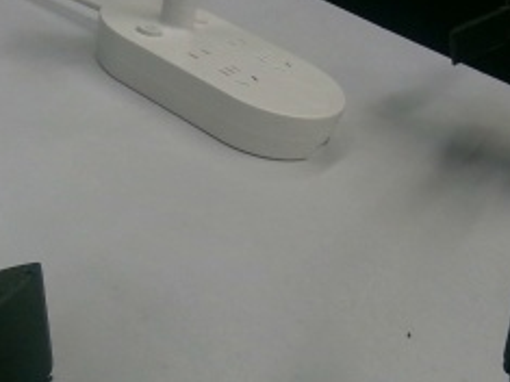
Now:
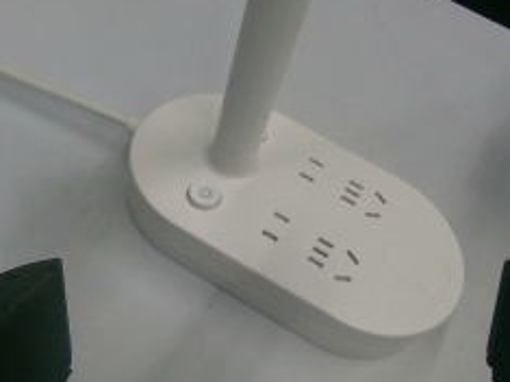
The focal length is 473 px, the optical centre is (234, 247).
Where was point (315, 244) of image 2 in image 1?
[227, 66]
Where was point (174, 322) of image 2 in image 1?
[111, 108]
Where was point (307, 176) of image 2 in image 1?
[231, 43]
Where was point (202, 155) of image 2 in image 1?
[153, 17]
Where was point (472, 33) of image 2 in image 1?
[398, 45]
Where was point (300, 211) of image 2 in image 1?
[220, 53]
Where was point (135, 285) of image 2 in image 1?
[87, 86]
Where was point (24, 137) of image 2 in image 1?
[28, 12]
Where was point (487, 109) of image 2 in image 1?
[400, 79]
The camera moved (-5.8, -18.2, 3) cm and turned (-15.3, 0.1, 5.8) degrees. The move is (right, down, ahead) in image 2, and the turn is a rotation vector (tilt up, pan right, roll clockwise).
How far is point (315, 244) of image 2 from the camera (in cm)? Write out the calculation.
Match in image 1: (227, 66)
Lens distortion: small
Without the rotation = (227, 66) rotated by (15.3, -0.1, -5.8) degrees = (197, -97)
Shift in y = -97 - 244 = -341 px
Pixels from centre = -97 - 247 = -344 px
Depth = (focal length · move down - pixels from centre · move ahead) / shift = (473 · (-18.2) - (-344) · 3) / (-341) = (-8608.6 - (-1032)) / (-341) = -7576.6 / (-341) = 22.2 cm
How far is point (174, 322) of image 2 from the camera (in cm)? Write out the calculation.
Match in image 1: (111, 108)
Lens distortion: small
Without the rotation = (111, 108) rotated by (15.3, -0.1, -5.8) degrees = (73, -29)
Shift in y = -29 - 322 = -351 px
Pixels from centre = -29 - 247 = -276 px
Depth = (focal length · move down - pixels from centre · move ahead) / shift = (473 · (-18.2) - (-276) · 3) / (-351) = (-8608.6 - (-828)) / (-351) = -7780.6 / (-351) = 22.2 cm
